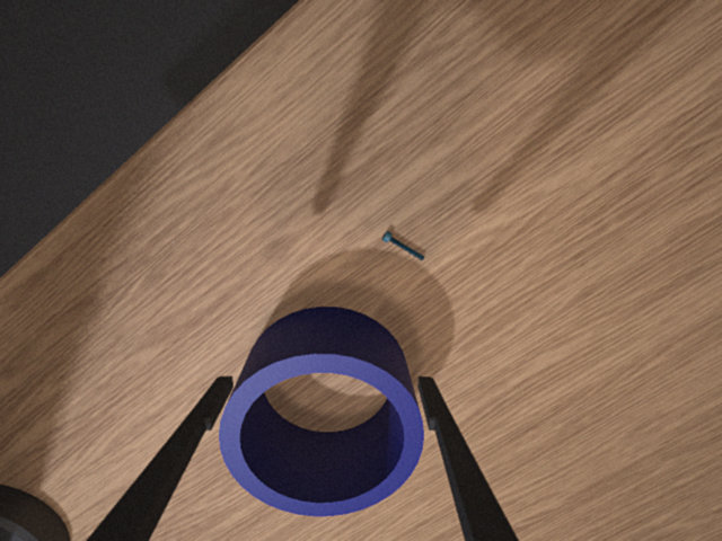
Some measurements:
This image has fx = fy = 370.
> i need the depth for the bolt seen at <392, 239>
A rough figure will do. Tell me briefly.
188 mm or so.
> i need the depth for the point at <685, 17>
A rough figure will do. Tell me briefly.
164 mm or so.
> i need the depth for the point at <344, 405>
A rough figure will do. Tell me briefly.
225 mm or so.
